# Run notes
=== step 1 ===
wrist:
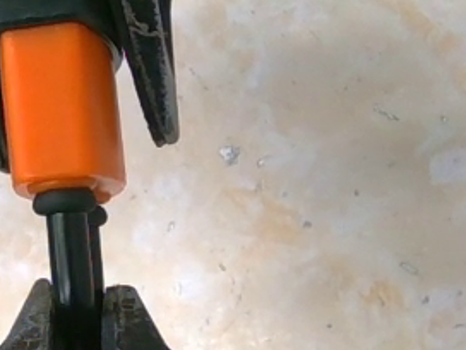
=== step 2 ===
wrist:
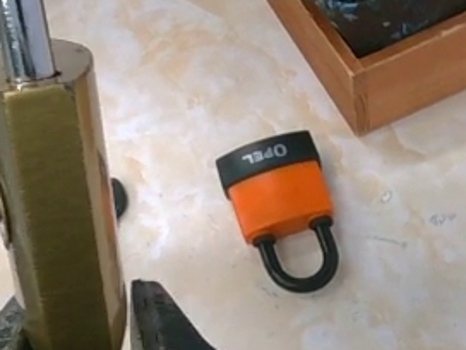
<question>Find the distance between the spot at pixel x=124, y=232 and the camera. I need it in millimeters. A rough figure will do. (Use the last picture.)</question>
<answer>367 mm</answer>
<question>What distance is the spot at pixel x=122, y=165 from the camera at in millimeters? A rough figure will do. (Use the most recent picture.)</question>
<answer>388 mm</answer>
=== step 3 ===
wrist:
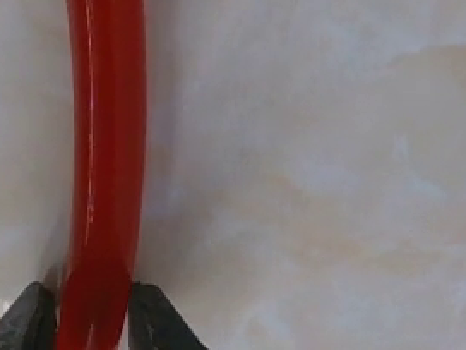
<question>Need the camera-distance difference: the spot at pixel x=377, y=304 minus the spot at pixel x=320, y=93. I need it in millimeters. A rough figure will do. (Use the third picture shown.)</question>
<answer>23 mm</answer>
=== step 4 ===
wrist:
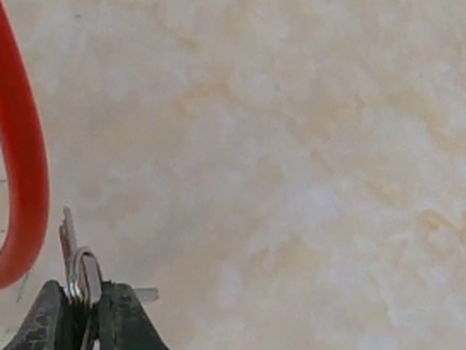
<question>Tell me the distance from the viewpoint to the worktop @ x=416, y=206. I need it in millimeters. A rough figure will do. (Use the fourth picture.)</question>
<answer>451 mm</answer>
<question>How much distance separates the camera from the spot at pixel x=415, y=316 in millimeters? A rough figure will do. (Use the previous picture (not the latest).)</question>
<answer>169 mm</answer>
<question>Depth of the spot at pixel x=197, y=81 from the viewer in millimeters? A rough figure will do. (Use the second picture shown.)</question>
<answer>407 mm</answer>
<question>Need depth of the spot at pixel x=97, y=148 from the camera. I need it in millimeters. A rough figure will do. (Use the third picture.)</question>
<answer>132 mm</answer>
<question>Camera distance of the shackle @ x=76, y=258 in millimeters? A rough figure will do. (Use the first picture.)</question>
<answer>122 mm</answer>
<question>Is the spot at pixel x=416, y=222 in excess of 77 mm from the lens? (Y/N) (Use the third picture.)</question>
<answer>Y</answer>
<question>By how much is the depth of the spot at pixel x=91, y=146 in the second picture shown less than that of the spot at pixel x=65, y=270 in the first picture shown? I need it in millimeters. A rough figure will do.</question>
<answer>30 mm</answer>
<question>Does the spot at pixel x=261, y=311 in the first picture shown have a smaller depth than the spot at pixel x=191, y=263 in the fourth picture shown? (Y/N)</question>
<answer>Y</answer>
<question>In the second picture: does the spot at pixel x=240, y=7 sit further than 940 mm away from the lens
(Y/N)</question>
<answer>N</answer>
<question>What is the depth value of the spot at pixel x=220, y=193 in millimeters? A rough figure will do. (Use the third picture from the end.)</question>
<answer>369 mm</answer>
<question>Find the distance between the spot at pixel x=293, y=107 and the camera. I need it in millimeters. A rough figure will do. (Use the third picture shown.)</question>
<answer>143 mm</answer>
